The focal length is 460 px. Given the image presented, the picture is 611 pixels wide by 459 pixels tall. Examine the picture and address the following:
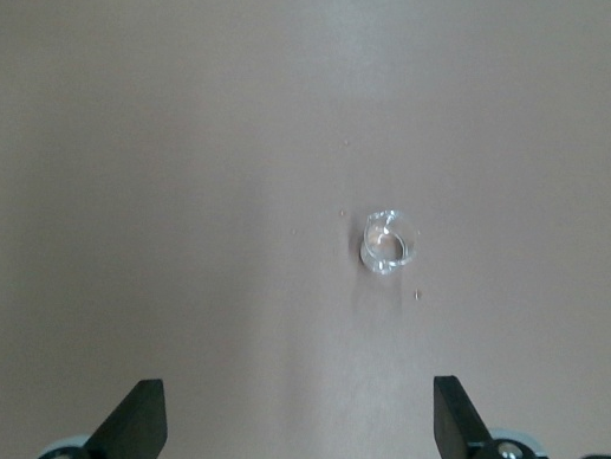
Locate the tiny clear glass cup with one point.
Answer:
[389,243]

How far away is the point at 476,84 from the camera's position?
0.52 meters

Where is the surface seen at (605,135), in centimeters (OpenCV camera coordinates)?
(34.5, -10.8, 50.0)

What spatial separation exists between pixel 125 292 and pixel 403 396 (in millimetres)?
287

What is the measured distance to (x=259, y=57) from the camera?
0.53 meters

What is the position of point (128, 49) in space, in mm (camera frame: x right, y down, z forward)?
(-206, -210, 536)

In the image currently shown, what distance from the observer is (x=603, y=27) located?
1.771 ft

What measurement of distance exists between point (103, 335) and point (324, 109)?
32.5cm

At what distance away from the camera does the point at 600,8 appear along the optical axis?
1.797 feet

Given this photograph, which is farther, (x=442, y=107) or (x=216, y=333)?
(x=442, y=107)

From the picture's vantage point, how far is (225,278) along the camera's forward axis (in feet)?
1.52

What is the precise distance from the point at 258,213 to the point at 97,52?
0.27m

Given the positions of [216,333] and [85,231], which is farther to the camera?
[85,231]

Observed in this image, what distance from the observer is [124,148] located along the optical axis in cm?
50.2

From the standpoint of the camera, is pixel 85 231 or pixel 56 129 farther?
pixel 56 129

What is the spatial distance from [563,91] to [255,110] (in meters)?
0.36

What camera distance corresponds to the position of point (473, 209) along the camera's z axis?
47.8cm

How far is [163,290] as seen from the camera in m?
0.46
